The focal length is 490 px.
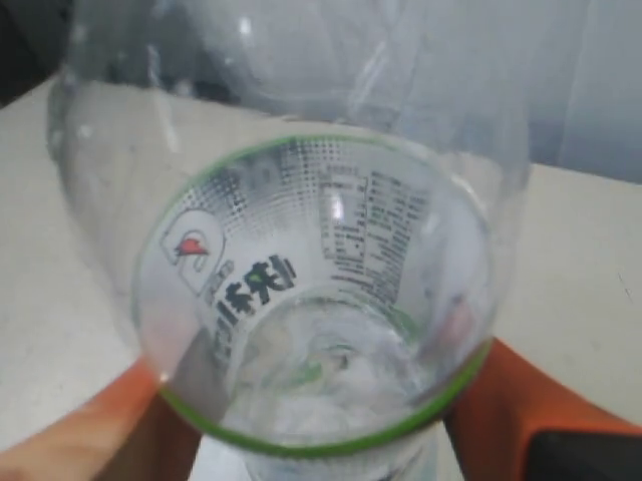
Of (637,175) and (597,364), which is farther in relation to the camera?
(637,175)

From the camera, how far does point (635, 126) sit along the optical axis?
0.530 meters

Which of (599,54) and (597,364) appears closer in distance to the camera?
(597,364)

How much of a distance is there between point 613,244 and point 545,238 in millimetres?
60

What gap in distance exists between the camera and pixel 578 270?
45.4 centimetres

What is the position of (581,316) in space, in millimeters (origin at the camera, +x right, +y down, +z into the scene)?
(219, 80, 418)

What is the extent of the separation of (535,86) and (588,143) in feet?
0.322

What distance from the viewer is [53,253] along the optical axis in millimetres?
540

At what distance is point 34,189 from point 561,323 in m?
0.608

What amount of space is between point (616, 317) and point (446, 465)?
0.197 metres

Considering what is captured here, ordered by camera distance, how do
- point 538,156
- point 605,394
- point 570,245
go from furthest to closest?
point 538,156
point 570,245
point 605,394

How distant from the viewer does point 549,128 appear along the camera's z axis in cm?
58.2

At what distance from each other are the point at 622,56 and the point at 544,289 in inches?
9.52

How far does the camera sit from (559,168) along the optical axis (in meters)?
0.571

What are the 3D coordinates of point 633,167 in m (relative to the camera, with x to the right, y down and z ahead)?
(0.360, -0.060, 0.573)

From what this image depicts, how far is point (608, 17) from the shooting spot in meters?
0.460

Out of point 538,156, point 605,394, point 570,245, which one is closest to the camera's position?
point 605,394

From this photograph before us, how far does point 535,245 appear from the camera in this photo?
482mm

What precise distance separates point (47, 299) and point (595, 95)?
59.8 centimetres

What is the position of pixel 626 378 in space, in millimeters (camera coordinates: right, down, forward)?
(230, 119, 374)

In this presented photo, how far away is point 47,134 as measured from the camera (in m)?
0.705

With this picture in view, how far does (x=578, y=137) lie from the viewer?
575 millimetres

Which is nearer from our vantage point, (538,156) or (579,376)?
(579,376)
